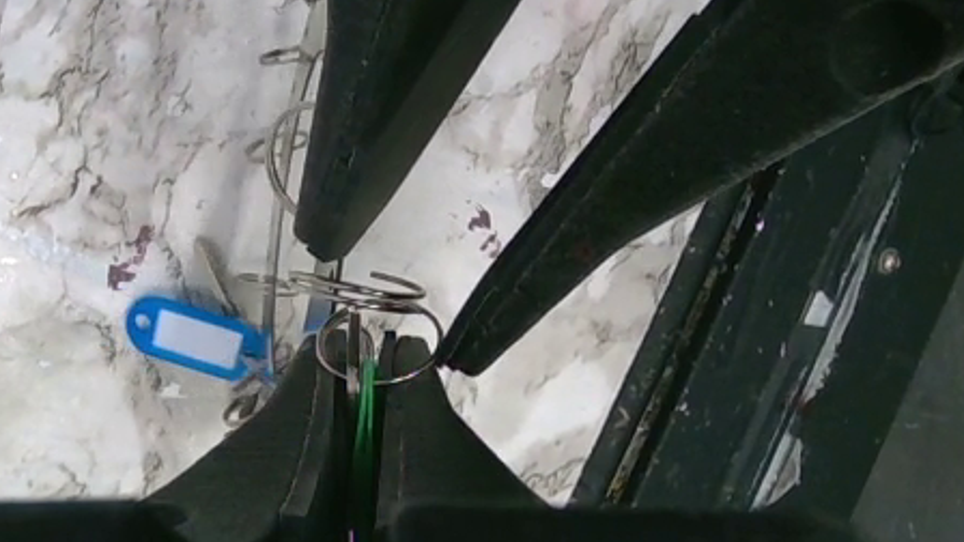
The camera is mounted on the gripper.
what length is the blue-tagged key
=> 0.049 m
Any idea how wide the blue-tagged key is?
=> 0.021 m
